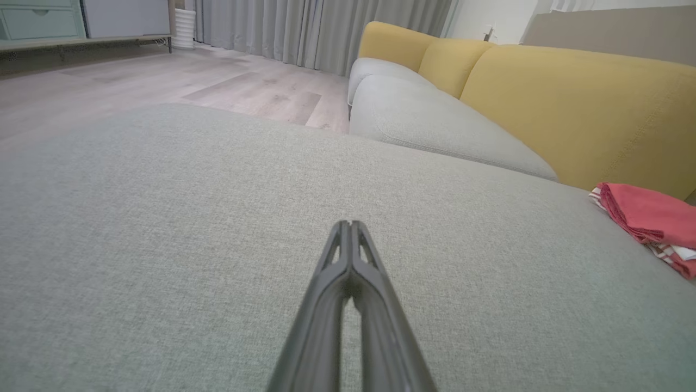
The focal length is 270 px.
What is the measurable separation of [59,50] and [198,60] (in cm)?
97.6

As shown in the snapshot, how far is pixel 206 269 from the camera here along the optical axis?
17.8cm

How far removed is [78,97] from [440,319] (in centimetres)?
181.4

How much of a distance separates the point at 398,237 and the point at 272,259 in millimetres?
112

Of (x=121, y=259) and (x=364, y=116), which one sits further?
(x=364, y=116)

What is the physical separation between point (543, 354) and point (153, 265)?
10.87 inches

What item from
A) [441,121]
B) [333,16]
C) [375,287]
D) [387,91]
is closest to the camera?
[375,287]

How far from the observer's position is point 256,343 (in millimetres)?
151

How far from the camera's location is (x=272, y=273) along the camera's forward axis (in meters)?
0.186

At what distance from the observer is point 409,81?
134.5 centimetres

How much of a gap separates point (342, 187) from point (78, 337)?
0.226 metres

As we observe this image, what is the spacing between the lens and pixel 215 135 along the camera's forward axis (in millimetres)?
341

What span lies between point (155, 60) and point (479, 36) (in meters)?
2.626

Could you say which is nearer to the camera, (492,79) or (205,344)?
(205,344)

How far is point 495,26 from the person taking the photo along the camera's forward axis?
1.899 meters

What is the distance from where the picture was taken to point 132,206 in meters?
0.206

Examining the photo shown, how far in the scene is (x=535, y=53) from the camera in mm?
1040

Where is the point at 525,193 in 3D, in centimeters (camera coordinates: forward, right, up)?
(38.5, 26.0, 2.1)

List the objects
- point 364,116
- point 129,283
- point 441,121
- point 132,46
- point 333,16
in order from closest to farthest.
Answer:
point 129,283, point 441,121, point 364,116, point 132,46, point 333,16

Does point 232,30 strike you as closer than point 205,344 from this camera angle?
No

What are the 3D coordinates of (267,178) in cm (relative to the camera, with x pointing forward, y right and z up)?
(27.3, -8.3, 2.9)

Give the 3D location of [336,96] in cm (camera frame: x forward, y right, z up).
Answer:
(236.5, -10.2, 99.4)

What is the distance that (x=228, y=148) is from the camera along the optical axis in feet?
1.027
